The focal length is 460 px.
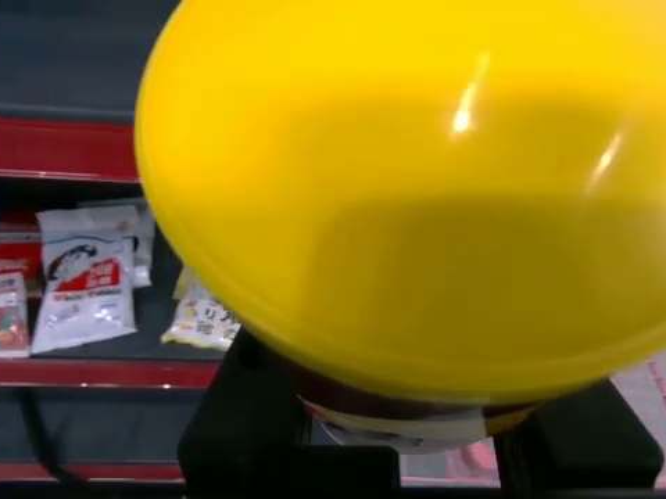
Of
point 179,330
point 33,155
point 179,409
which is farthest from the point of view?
point 179,409

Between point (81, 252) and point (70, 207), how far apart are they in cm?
17.1

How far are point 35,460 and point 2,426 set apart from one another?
0.11 meters

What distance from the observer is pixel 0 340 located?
65.9 cm

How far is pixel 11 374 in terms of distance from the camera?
669mm

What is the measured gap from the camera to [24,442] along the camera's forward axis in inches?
38.24

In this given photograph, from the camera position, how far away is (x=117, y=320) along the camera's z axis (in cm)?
67.3

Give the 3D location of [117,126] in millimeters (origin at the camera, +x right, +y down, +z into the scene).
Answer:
(-146, -83, 316)

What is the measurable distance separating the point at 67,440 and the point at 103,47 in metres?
0.90

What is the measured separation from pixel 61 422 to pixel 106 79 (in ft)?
2.98

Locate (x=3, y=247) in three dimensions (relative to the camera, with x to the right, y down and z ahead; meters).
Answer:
(-0.502, -0.003, 0.722)

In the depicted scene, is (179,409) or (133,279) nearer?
(133,279)

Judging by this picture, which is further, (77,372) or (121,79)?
(77,372)

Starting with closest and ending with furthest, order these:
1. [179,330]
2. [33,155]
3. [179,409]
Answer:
[33,155]
[179,330]
[179,409]

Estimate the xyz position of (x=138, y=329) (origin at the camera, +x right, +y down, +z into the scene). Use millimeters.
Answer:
(-286, 118, 685)

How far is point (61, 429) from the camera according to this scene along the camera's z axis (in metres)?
0.99

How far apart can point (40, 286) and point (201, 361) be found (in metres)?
0.27

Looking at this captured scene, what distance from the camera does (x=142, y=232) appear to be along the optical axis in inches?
29.60

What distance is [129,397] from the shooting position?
3.338ft

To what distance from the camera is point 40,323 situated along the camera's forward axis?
666 millimetres

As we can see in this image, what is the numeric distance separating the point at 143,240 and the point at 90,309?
133 mm

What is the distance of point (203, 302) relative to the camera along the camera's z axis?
68.4cm
